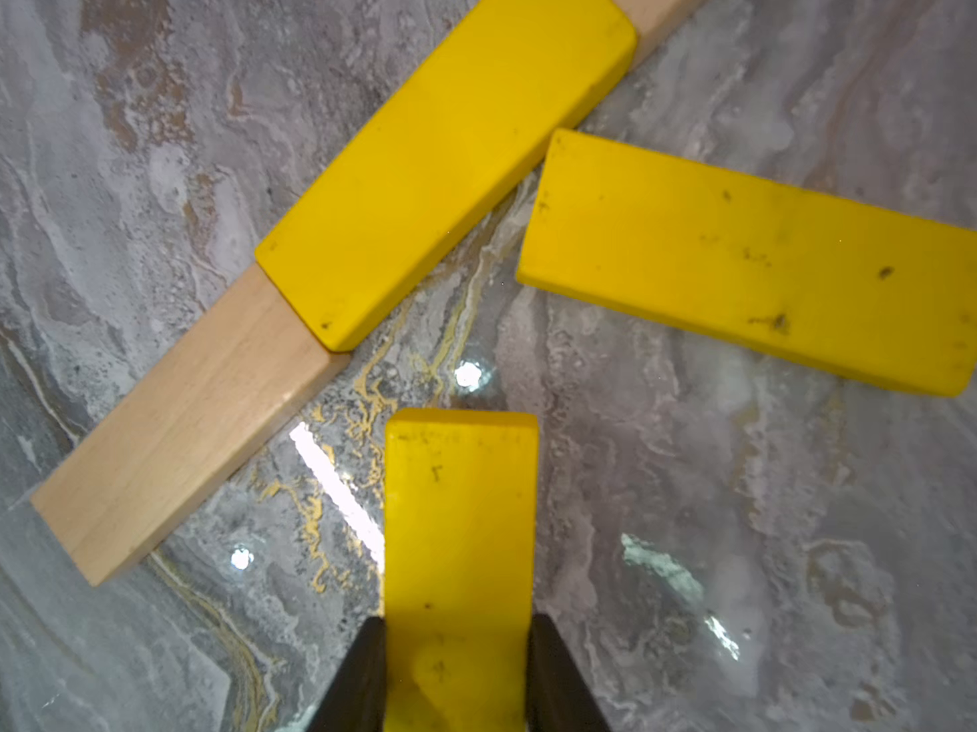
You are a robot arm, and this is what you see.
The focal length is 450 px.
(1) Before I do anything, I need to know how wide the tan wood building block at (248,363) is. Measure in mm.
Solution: 31
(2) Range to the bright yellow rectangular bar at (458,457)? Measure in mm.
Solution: 86
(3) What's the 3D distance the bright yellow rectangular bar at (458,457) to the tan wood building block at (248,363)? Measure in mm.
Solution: 58
